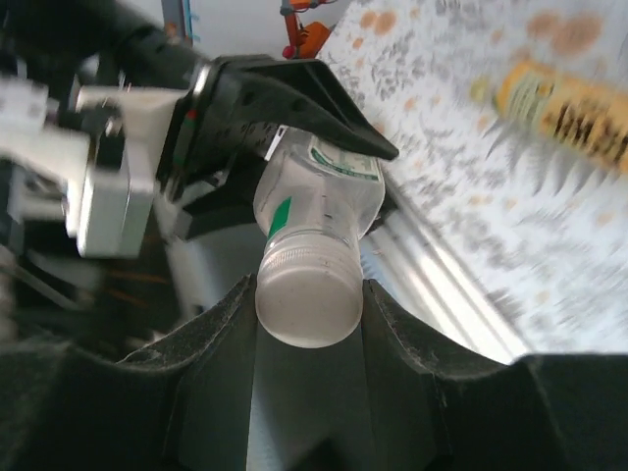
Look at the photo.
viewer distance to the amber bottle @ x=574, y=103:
347 millimetres.
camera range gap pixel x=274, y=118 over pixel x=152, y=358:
125 millimetres.
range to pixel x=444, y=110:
511 millimetres.
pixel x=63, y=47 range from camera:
187 millimetres.
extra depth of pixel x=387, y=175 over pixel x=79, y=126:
428 millimetres.
